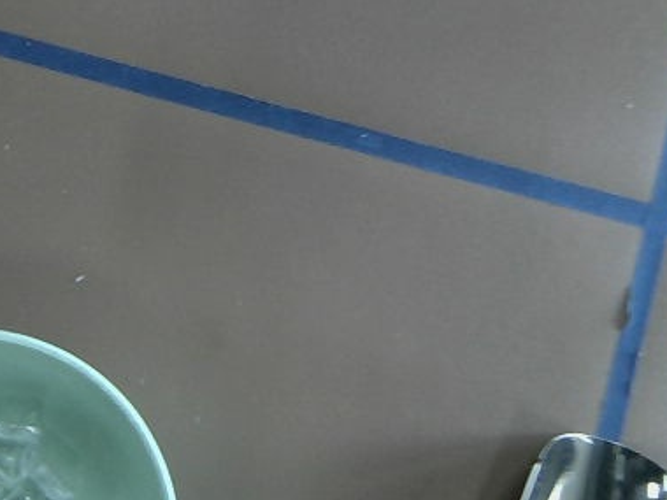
[request] Q: distance between the surface at (545, 304) and the surface at (57, 388)?
[reply] ~189 mm
[request] Quick check: how far is the surface at (427, 472) from the surface at (99, 311)?
[reply] ~141 mm
[request] What distance is there between the surface at (316, 132) and the surface at (150, 393)?
[reply] ~120 mm
[request] Please tell me the depth of the surface at (57, 388) as seen from the camera.
[reply] ~294 mm
